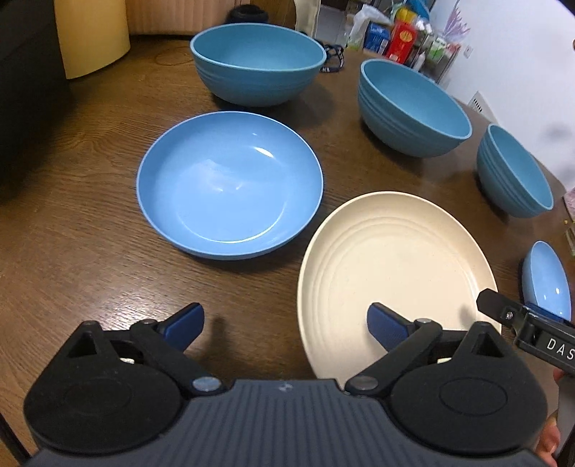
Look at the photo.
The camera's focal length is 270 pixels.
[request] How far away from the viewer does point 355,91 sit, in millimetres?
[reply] Point 355,91 sits about 349 millimetres away.
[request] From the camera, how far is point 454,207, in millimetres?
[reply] 267 millimetres or so.
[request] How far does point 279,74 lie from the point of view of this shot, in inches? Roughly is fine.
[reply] Approximately 8 inches.
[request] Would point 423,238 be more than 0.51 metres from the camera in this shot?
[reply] nope
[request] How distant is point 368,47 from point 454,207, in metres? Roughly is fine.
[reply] My estimate is 1.70 metres.
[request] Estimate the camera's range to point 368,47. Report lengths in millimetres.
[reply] 1380 millimetres, roughly.
